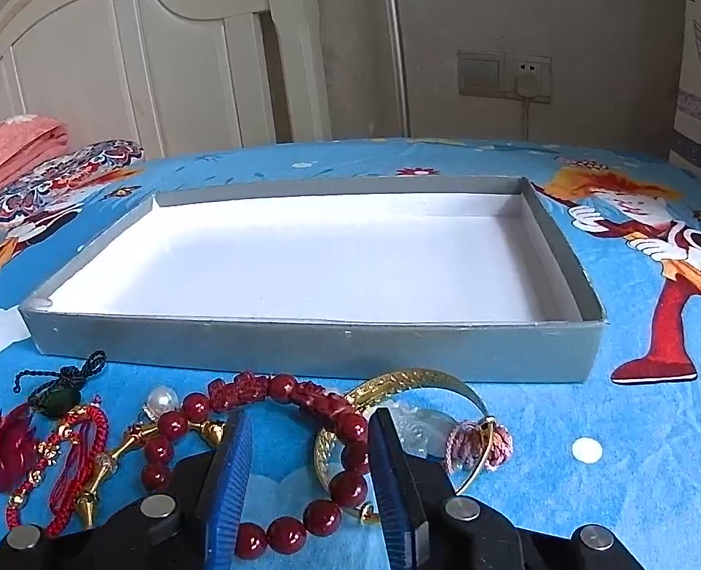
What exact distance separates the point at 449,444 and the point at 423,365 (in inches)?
1.63

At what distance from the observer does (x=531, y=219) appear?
273 mm

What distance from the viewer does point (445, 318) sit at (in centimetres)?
21.6

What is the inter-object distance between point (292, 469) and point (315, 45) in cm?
82.4

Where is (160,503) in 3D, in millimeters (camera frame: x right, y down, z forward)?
(-35, 41, 72)

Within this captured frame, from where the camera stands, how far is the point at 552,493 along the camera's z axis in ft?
0.431

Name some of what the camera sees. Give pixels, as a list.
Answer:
- gold cuff (407, 415)
- red bead bracelet (305, 452)

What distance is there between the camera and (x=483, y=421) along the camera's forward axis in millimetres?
139

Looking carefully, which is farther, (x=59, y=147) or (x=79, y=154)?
(x=59, y=147)

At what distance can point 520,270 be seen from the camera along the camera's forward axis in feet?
0.810

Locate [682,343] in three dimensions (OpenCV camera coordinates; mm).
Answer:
(173, 26, 185)

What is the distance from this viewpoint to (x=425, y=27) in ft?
2.396

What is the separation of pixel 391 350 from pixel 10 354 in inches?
9.14

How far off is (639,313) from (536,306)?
0.064 metres

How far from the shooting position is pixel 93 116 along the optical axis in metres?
1.032

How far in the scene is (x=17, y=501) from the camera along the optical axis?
12.8cm

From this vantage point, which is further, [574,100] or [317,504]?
[574,100]

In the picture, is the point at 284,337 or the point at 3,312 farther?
the point at 3,312
